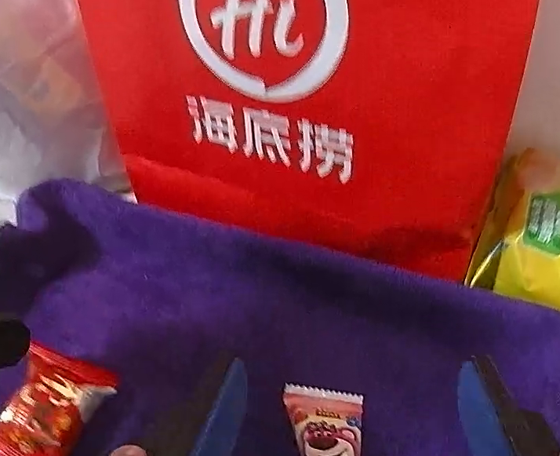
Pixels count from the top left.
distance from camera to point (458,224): 217 mm
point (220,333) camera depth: 257 mm
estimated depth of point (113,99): 269 mm
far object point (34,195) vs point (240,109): point (34,195)
